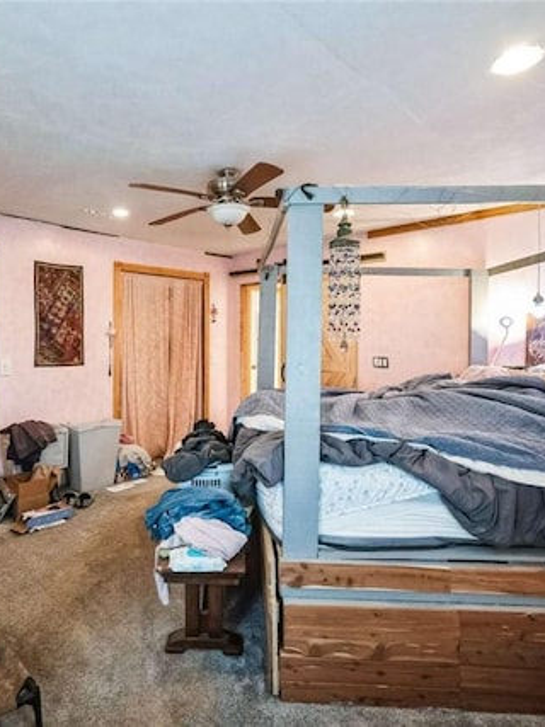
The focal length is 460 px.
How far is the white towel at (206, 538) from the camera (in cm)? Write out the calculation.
Edge pixels: (175, 523), (243, 548)
Actual size ≈ 28.3 cm
Apparent size = √((243 - 175)² + (548 - 523)²) = 72 px
Distance from the camera = focal length × actual size / apparent size = 460 × 28.3 / 72 = 180.8 cm
